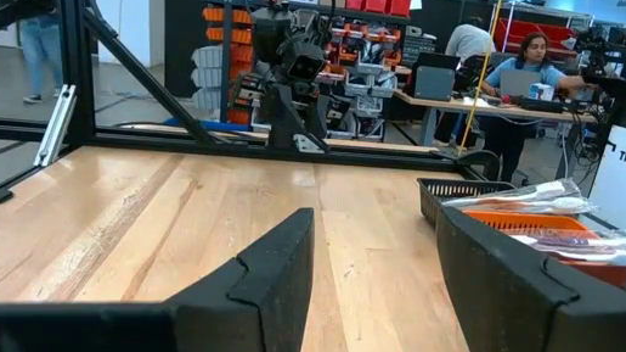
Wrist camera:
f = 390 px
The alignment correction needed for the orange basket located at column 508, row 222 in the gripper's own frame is 20 cm right and 19 cm down.
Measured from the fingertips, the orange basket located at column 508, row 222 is 43 cm away.
